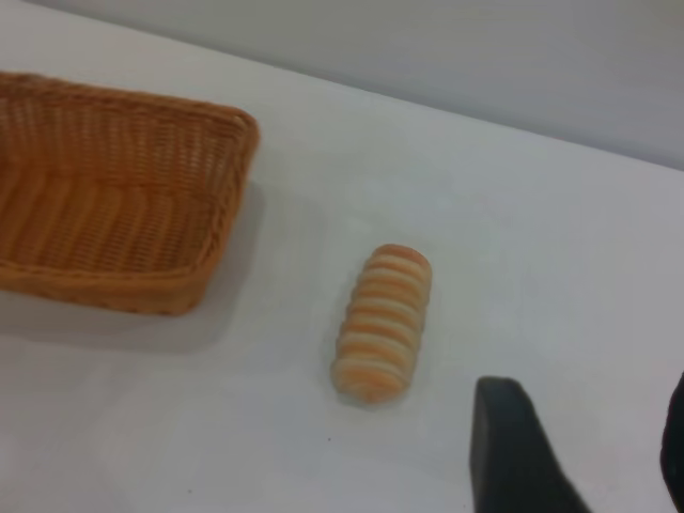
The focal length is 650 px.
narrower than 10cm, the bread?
Yes.

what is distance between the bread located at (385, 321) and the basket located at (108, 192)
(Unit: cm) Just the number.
29.1

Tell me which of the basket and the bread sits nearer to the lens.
bread

